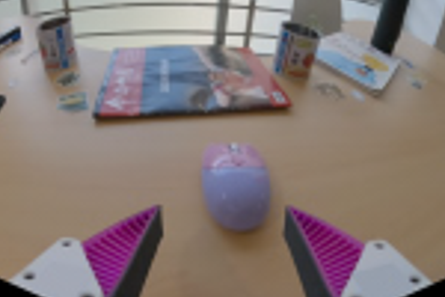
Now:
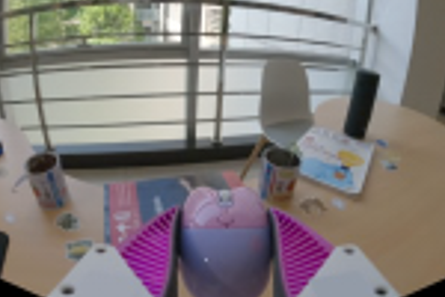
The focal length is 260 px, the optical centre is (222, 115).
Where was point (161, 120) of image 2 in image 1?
[191, 29]
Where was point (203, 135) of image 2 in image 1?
[232, 45]
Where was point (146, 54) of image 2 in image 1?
out of view
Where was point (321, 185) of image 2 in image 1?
[341, 75]
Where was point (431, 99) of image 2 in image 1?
out of view
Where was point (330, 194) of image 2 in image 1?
[350, 85]
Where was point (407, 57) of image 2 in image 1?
[444, 9]
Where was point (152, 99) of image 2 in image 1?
[183, 9]
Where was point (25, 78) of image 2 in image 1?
out of view
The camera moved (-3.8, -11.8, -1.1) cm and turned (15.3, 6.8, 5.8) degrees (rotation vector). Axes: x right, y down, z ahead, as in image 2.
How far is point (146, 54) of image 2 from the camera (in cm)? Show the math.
In image 1: out of view, so can't triangulate
Depth ≈ 166.8 cm
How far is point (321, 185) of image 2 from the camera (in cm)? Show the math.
In image 1: (341, 75)
Lens distortion: too large to triangulate
Depth ≈ 52.1 cm
